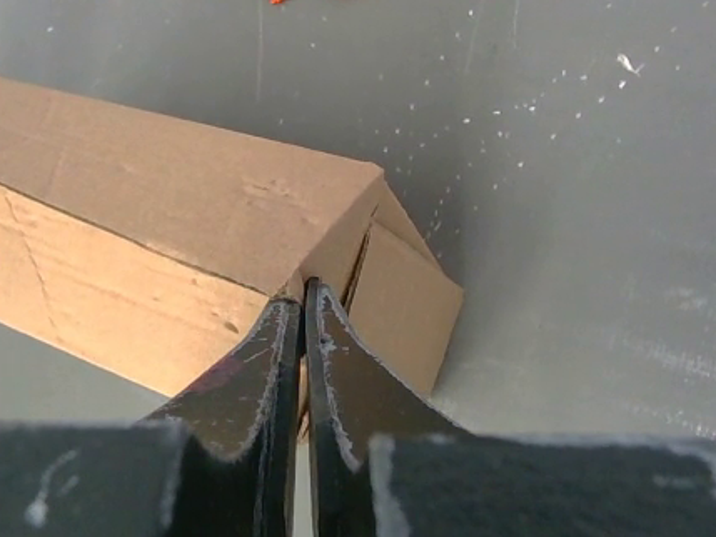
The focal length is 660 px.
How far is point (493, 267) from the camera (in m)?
0.332
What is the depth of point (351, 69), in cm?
37.0
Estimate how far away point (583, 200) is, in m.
0.320
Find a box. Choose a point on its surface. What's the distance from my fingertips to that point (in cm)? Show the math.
Where the fingertips would meet: pixel (305, 298), depth ≈ 14.9 cm
Box: pixel (127, 235), depth ≈ 17.1 cm
Forward = object depth - fingertip depth = 17.1 - 14.9 = 2.2 cm
Right of the fingertips ≈ -4.7 cm
Down from the fingertips ≈ -1.3 cm
Distance = sqrt(forward^2 + right^2 + down^2) = sqrt(2.2^2 + (-4.7)^2 + (-1.3)^2) = 5.3 cm
